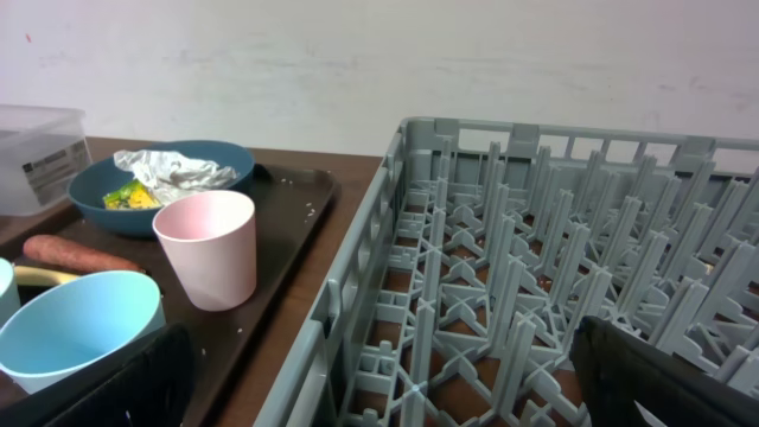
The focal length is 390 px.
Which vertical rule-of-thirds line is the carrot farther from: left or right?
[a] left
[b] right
b
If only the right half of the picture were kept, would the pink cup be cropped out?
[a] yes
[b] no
a
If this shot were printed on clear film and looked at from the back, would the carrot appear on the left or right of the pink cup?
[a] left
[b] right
b
